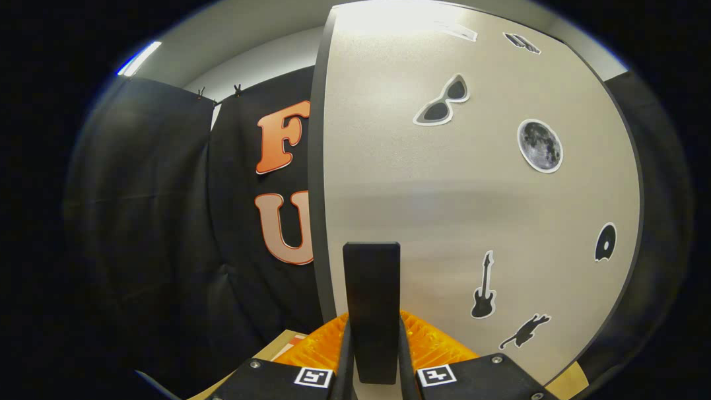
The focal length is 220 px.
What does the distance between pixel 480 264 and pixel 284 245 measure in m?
0.684

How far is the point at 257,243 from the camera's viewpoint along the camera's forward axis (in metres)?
0.740

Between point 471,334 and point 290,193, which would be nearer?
point 471,334

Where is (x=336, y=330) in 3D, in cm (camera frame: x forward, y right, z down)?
(10.9, -1.4, 9.0)

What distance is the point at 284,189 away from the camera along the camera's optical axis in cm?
73.3

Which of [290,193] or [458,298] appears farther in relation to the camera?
[290,193]

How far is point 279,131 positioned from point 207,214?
495 mm

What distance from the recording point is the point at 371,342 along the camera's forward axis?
10.6 centimetres

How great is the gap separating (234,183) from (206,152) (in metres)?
0.280

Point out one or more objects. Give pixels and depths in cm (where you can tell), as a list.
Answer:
- cabinet door [475, 195]
- dark upright handle [373, 306]: 10.8 cm
- guitar [484, 286]: 12.3 cm
- moon [539, 146]
- cat [526, 332]
- black cloth wall [166, 228]

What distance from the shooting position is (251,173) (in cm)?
78.5

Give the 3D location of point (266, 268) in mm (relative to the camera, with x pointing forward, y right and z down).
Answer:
(725, -340, 281)

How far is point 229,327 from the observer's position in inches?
25.65

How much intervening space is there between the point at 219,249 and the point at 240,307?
0.296m

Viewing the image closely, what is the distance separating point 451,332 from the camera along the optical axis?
0.406 feet

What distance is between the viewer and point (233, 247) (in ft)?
2.494

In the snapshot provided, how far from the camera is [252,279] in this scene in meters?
0.735

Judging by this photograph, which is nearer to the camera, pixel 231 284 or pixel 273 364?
pixel 273 364
